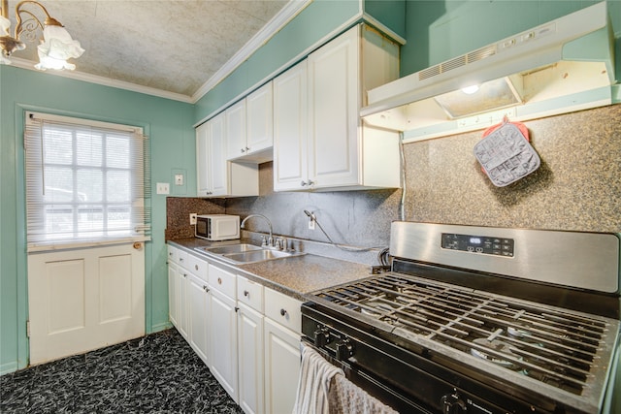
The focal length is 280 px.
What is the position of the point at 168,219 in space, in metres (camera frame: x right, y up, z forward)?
(-1.49, -0.13, 2.94)

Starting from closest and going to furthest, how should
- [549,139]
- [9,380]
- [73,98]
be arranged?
[549,139]
[9,380]
[73,98]

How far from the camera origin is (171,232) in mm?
2947

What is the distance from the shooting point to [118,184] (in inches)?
105

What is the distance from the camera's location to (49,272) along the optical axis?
2.34m

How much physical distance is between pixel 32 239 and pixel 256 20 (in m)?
2.46

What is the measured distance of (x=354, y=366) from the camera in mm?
899

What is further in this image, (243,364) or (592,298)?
(243,364)

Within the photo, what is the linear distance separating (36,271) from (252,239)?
1744mm

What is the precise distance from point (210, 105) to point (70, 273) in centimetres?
193

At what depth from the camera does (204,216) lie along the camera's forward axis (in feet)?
9.46

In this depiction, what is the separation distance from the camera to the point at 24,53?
2.15 m

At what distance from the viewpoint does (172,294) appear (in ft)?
9.16

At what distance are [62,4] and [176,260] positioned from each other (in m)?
2.00

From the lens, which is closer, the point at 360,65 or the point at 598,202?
the point at 598,202

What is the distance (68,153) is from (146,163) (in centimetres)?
59

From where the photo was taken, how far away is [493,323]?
862 mm

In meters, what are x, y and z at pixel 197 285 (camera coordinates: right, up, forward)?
(-0.88, -0.61, 2.20)

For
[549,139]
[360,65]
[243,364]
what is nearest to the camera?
[549,139]

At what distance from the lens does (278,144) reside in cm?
182

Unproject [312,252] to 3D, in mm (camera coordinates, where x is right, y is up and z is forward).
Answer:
(17, -328, 2023)

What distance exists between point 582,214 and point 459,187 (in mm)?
426

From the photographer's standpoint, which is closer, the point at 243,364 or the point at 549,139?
the point at 549,139
